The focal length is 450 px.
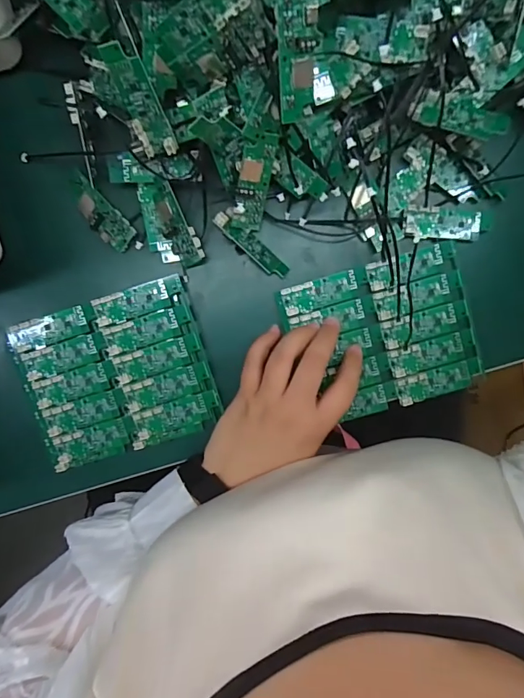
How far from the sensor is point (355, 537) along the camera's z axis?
248 mm

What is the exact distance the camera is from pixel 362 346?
36.6 centimetres

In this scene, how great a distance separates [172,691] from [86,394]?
22.9 centimetres

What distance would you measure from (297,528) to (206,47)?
0.30 metres

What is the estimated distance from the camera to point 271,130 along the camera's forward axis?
31.0cm

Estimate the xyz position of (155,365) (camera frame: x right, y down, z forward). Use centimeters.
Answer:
(-8.6, 1.4, 35.9)

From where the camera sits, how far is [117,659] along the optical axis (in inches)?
8.80

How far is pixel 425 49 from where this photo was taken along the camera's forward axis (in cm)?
29.9

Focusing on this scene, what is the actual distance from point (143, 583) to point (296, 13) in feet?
1.13

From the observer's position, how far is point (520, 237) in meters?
0.37

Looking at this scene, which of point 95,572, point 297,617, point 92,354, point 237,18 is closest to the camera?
point 297,617

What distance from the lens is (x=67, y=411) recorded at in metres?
0.36

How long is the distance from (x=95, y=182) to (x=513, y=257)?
341 millimetres

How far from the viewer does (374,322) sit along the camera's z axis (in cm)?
36.6

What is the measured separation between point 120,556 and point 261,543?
0.13m

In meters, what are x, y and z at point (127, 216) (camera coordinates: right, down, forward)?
(-0.110, -0.107, 0.364)

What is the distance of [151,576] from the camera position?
0.872 feet

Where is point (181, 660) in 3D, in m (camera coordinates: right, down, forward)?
(-0.039, 0.150, 0.208)

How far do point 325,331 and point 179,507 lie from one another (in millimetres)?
178

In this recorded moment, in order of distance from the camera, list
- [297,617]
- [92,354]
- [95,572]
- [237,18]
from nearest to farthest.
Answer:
[297,617], [237,18], [95,572], [92,354]

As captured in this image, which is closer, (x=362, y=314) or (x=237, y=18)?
(x=237, y=18)

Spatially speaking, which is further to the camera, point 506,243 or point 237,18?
point 506,243
